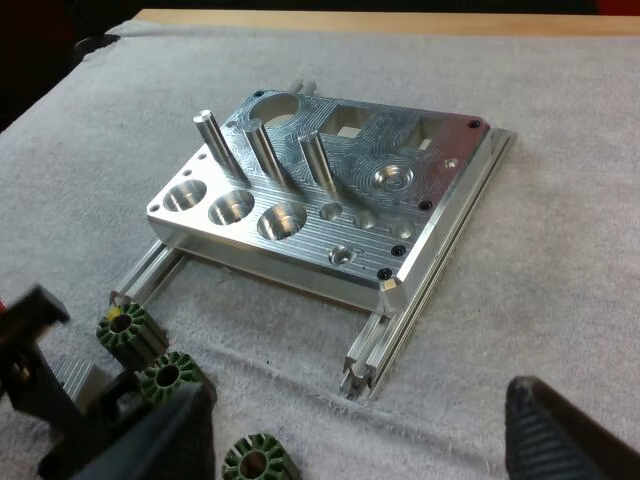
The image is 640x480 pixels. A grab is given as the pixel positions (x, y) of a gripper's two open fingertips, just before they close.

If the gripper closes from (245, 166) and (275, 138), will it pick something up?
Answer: Yes

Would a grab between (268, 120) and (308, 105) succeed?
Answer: No

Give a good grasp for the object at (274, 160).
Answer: [[243, 162], [286, 145]]

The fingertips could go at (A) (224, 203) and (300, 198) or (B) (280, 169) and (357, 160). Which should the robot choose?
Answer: B

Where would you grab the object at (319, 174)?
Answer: [[298, 167], [337, 163]]

